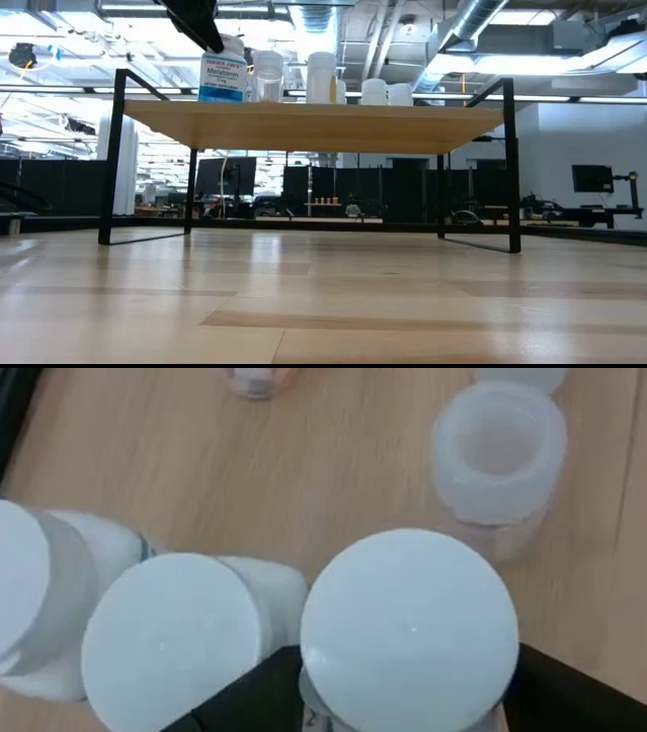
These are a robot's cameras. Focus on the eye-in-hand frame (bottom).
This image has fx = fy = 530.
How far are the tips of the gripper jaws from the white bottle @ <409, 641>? 0.014 m
